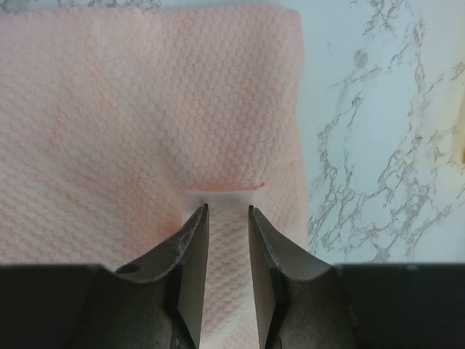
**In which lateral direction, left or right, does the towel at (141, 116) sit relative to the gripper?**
left

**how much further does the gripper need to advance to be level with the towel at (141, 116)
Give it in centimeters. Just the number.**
3.8

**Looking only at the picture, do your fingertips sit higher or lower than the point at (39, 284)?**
higher

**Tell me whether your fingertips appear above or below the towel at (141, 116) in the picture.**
below

